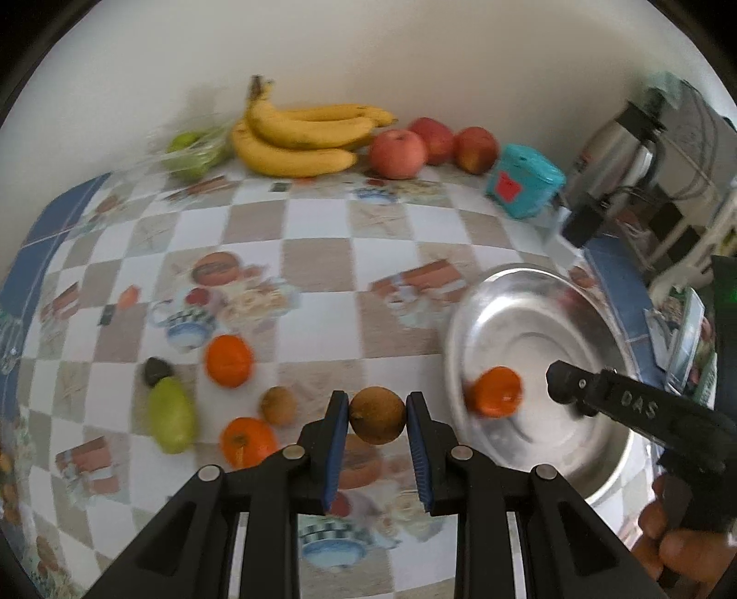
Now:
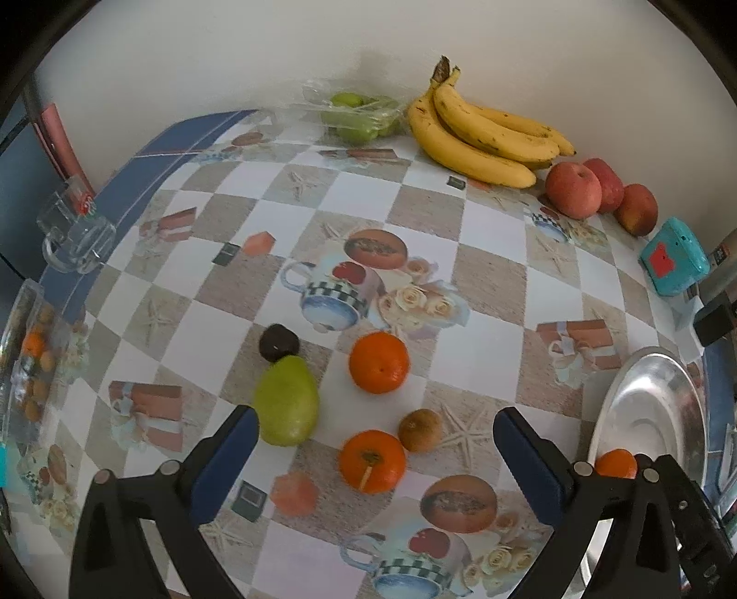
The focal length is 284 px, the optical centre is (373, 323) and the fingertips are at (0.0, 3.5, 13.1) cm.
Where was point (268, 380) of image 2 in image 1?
[151, 401]
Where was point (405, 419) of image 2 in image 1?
[260, 399]
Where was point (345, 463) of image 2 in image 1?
[227, 450]
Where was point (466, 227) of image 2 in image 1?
[290, 223]
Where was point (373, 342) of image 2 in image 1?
[218, 346]
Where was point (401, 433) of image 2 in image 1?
[264, 413]
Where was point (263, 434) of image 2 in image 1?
[162, 448]
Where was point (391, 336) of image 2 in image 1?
[230, 336]
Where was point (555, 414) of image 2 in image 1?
[411, 356]
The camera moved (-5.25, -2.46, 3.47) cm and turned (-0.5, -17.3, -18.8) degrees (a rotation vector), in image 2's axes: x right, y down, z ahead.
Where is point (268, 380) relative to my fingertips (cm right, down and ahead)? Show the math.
In image 1: (151, 401)
Lens distortion: too large to triangulate
Estimated depth: about 15.2 cm
Right of the camera: about -6.0 cm
Down from the camera: about 3.2 cm
From the fingertips = (right, down, depth) - fingertips = (-6.0, 3.2, 15.2) - (0.0, 3.5, 13.1) = (-6.0, -0.3, 2.1) cm
Between the fingers? no
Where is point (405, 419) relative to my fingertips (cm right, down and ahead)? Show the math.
In image 1: (260, 399)
Lens distortion: too large to triangulate
Estimated depth: about 16.1 cm
Right of the camera: about 1.9 cm
Down from the camera: about 5.6 cm
From the fingertips = (right, down, depth) - fingertips = (1.9, 5.6, 16.1) - (0.0, 3.5, 13.1) = (1.9, 2.1, 3.0) cm
Between the fingers? no
